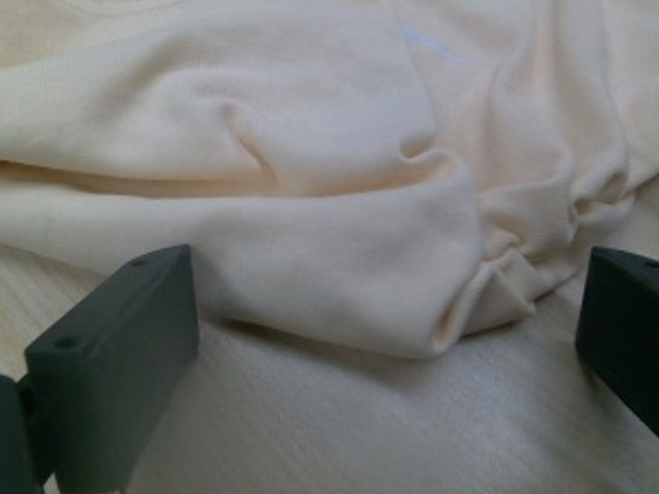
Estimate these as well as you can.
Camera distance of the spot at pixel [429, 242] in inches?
approx. 3.4 inches
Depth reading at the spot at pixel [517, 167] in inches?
approx. 4.1 inches
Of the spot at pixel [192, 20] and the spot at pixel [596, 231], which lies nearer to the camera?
the spot at pixel [596, 231]
